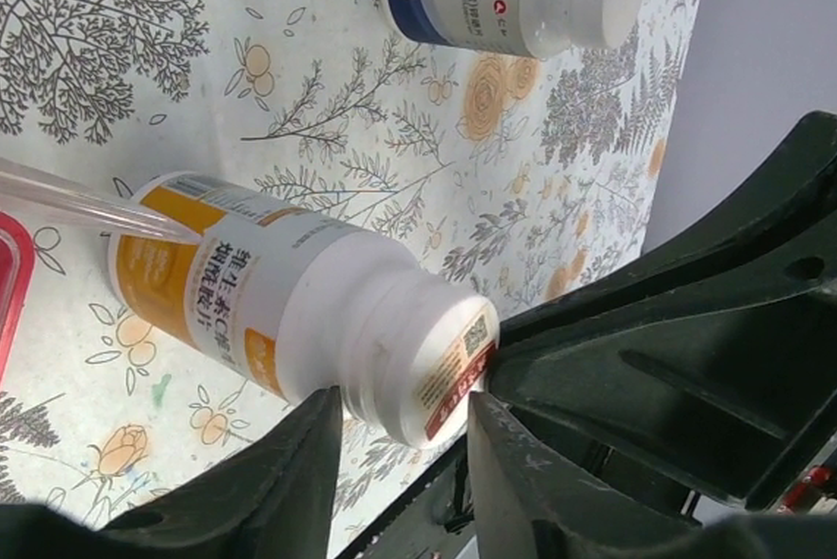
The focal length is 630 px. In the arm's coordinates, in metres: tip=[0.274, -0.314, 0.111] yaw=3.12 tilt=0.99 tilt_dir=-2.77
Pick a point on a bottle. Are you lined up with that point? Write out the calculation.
Bottle: at (296, 297)
Going straight down, the gripper lands at: (401, 401)
Offset right in the image ≈ -0.005 m
Offset up in the image ≈ 0.023 m
Image right, in the arm's axes = (cos(yaw), sin(yaw)) = (cos(3.12), sin(3.12)) = (-1.000, 0.022)
Image up, in the arm's axes = (-sin(yaw), cos(yaw)) = (-0.022, -1.000)
Move = offset right × image right + offset up × image up = -0.005 × (-1.000, 0.022) + 0.023 × (-0.022, -1.000) = (0.004, -0.023) m
Goal = tip + move = (0.274, -0.314) + (0.004, -0.023) = (0.278, -0.337) m
Length of the move = √(0.004² + (-0.023)²) = 0.023 m
Lined up (within 0.02 m)? 0.023 ≥ 0.02, so no
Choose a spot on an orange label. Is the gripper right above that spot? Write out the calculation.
Orange label: at (258, 345)
Going straight down, the gripper lands at: (401, 401)
Offset right in the image ≈ -0.013 m
Offset up in the image ≈ 0.010 m
Image right, in the arm's axes = (cos(yaw), sin(yaw)) = (cos(3.12), sin(3.12)) = (-1.000, 0.022)
Image up, in the arm's axes = (-sin(yaw), cos(yaw)) = (-0.022, -1.000)
Move = offset right × image right + offset up × image up = -0.013 × (-1.000, 0.022) + 0.010 × (-0.022, -1.000) = (0.013, -0.010) m
Goal = tip + move = (0.274, -0.314) + (0.013, -0.010) = (0.287, -0.324) m
Length of the move = √(0.013² + (-0.010)²) = 0.016 m
Lined up (within 0.02 m)? 0.016 < 0.02, so yes
